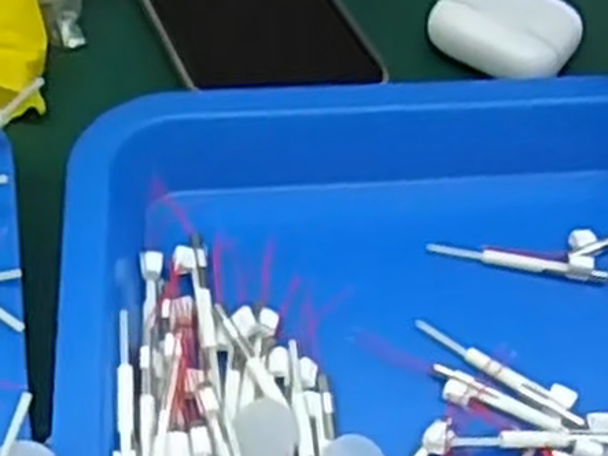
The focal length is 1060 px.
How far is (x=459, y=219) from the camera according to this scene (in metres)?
0.383

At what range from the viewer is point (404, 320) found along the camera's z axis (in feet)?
1.167

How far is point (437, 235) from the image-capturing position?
1.236ft

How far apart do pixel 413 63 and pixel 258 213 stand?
10.9 cm

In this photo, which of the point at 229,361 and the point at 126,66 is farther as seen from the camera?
the point at 126,66

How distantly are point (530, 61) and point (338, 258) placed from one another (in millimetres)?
123

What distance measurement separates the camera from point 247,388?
33.7cm

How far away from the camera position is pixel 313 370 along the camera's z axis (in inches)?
13.28

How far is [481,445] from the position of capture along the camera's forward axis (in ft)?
1.049

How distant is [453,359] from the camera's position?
345mm

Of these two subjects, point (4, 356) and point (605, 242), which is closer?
point (4, 356)

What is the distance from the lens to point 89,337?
12.66 inches

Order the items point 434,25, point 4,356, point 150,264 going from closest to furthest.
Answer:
point 4,356 < point 150,264 < point 434,25

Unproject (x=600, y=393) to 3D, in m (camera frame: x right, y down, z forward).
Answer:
(0.097, 0.054, 0.339)

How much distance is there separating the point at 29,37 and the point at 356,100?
0.128m

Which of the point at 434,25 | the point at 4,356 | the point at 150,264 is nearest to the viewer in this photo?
the point at 4,356

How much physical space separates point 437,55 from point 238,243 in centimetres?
13.3

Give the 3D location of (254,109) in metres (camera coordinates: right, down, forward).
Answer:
(-0.018, -0.043, 0.392)

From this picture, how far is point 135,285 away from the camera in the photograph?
14.16 inches

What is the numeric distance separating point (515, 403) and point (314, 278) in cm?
8.0

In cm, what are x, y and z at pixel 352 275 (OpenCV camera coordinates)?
(1.7, 1.7, 36.5)
